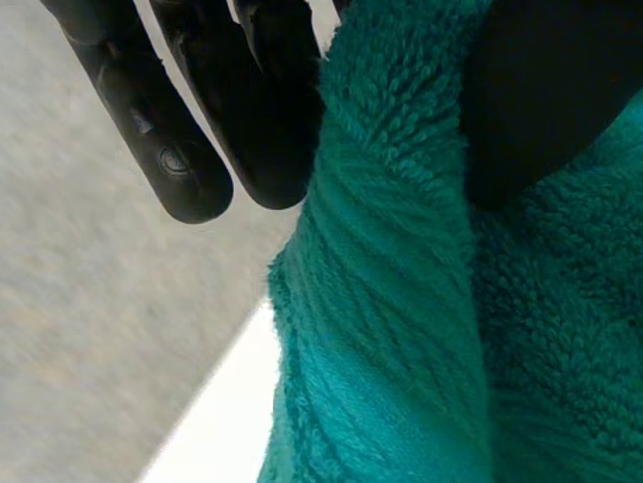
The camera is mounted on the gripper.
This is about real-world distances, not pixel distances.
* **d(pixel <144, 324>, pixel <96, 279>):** 7.2 centimeters
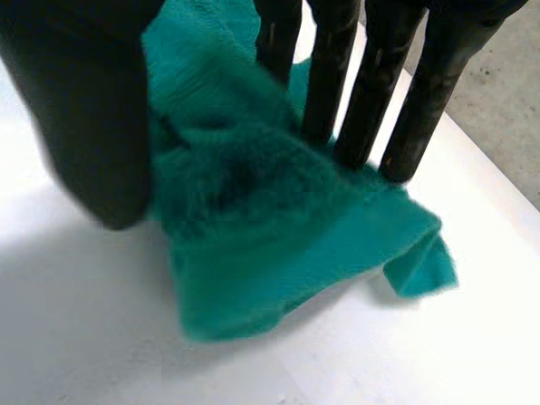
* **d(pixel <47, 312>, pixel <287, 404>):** 9.3 centimeters
